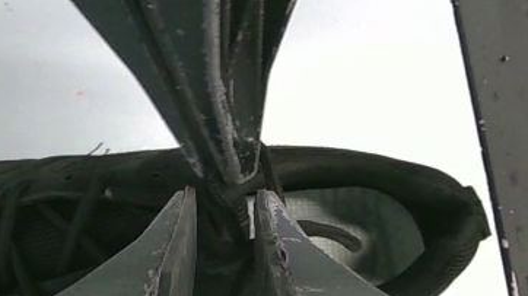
How deep is the shoe relative to the fingertips, in the gripper's pointing direction? Tell me briefly.
Answer: Close to 0.7 inches.
The shoe, relative to the gripper: left side or right side? Tell me briefly.
Answer: The answer is left.
